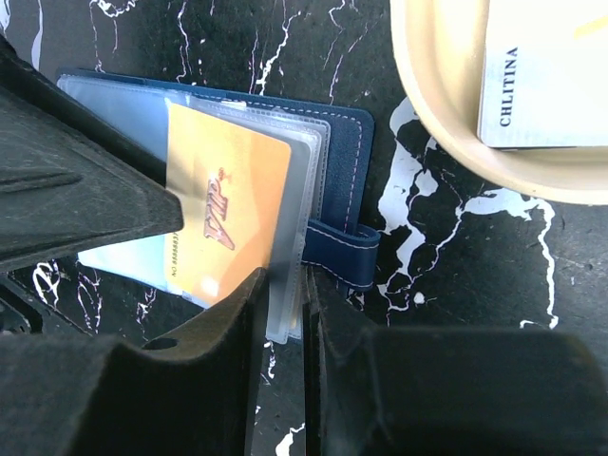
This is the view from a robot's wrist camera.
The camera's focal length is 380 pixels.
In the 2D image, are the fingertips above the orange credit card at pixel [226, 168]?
no

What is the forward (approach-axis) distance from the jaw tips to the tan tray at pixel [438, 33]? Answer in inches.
about 0.7 inches

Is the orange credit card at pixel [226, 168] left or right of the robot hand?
left

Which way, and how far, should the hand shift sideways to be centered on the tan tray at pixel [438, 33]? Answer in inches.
1.7 inches right

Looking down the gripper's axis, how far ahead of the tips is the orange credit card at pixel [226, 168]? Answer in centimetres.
about 2.8 centimetres

